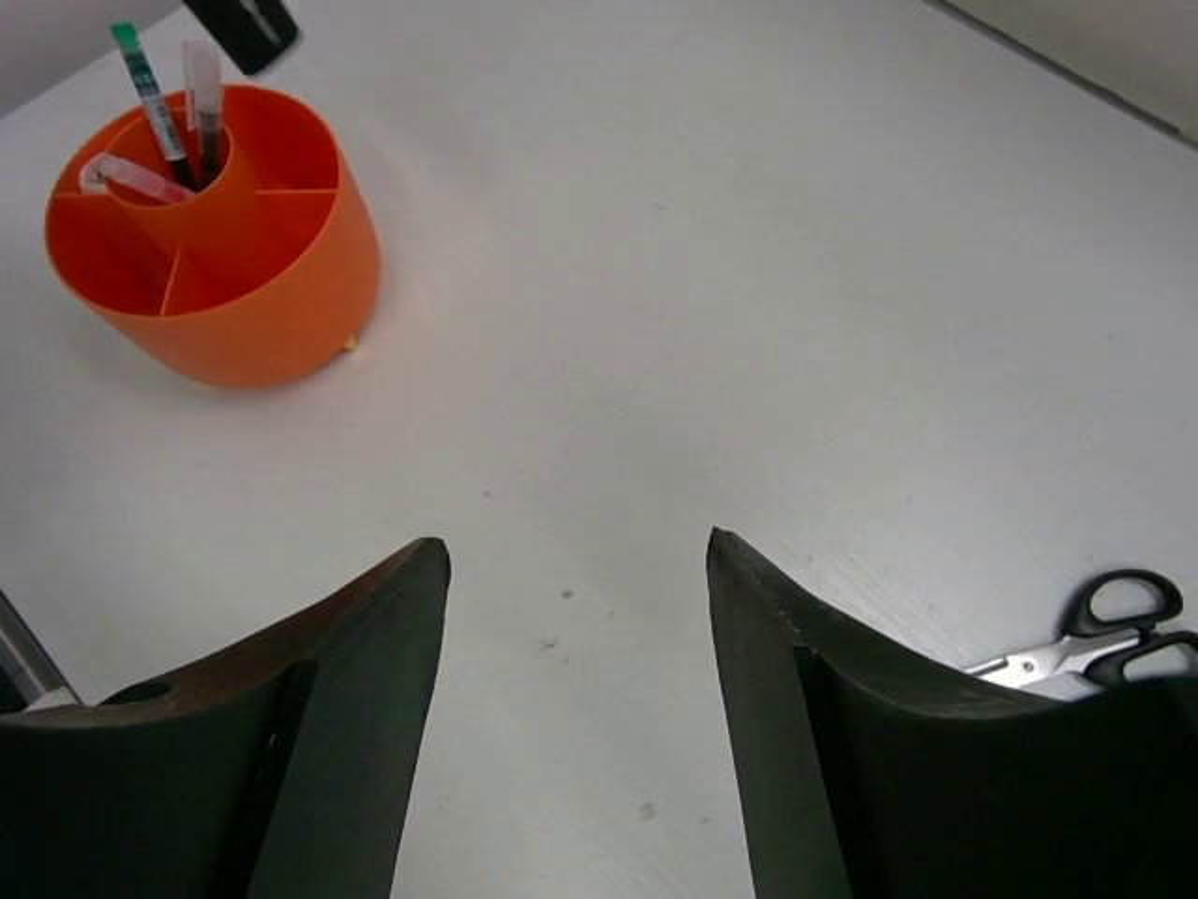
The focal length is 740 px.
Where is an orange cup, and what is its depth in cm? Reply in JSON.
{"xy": [244, 285], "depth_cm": 37.4}
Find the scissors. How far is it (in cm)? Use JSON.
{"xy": [1095, 647], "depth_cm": 35.8}
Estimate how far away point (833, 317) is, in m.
0.434
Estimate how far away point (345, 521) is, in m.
0.395
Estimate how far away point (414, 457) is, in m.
0.407
